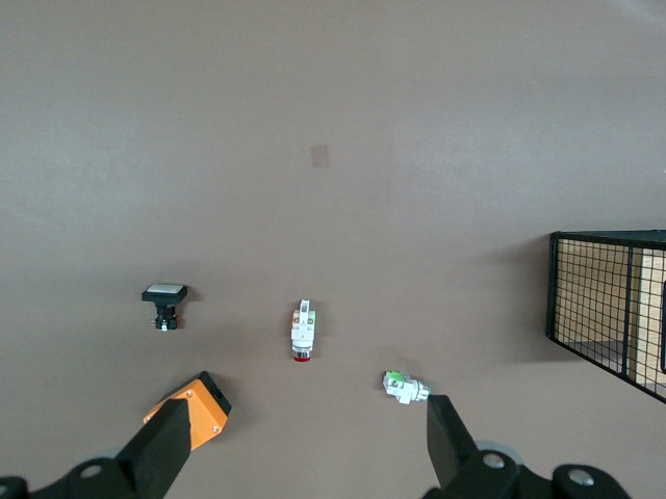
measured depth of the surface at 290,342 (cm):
58
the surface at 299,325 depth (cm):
54
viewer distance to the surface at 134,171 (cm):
55
